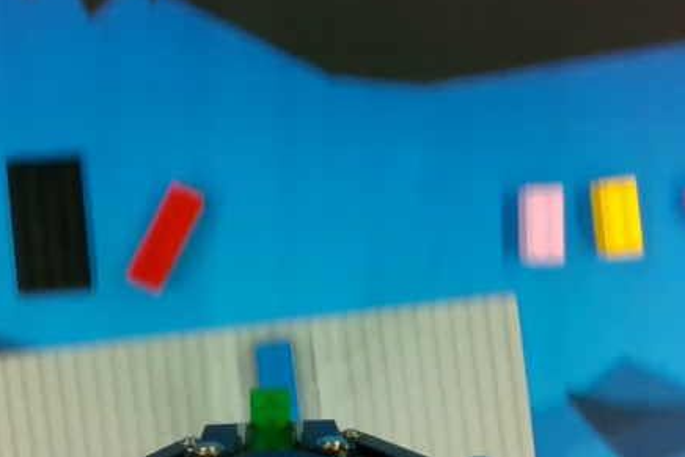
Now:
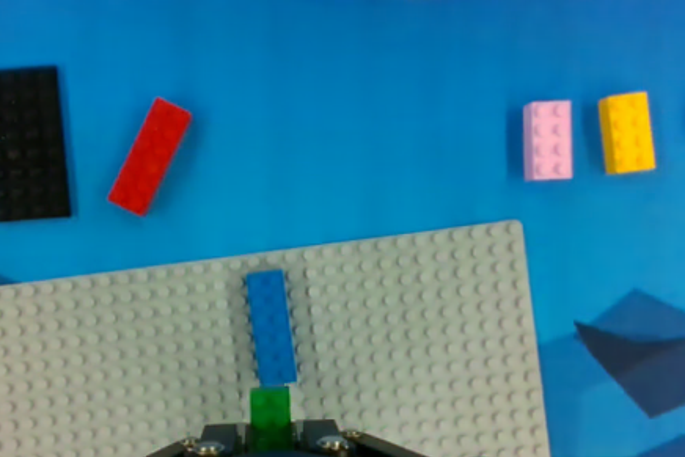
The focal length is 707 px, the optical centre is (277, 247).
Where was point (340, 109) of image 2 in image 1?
[345, 189]
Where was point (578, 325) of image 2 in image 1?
[569, 392]
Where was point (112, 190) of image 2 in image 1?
[130, 265]
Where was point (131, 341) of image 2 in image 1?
[146, 406]
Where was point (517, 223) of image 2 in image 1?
[512, 299]
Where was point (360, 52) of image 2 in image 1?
[364, 136]
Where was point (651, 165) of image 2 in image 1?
[639, 245]
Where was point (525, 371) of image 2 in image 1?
[519, 438]
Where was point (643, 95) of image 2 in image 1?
[632, 179]
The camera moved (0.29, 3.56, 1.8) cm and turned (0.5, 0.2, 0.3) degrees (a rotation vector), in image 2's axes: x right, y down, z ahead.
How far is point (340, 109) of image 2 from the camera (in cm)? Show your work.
Match in image 1: (345, 189)
Lens distortion: small
Without the rotation = (345, 189) rotated by (-0.5, -0.2, -0.3) degrees = (342, 195)
Disparity in y = 195 − 109 = 86 px
Pixels from centre = 195 − 247 = -52 px
Depth = (focal length × move down − pixels from centre × move ahead) ÷ disparity = (707 × 3.56 − (-52) × 1.8) ÷ 86 = (2516.92 − (-93.6)) ÷ 86 = 2610.52 ÷ 86 = 30.4 cm
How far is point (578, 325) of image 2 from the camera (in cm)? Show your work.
Match in image 1: (569, 392)
Lens distortion: small
Without the rotation = (569, 392) rotated by (-0.5, -0.2, -0.3) degrees = (567, 397)
Disparity in y = 397 − 325 = 72 px
Pixels from centre = 397 − 247 = 150 px
Depth = (focal length × move down − pixels from centre × move ahead) ÷ disparity = (707 × 3.56 − 150 × 1.8) ÷ 72 = (2516.92 − 270) ÷ 72 = 2246.92 ÷ 72 = 31.2 cm
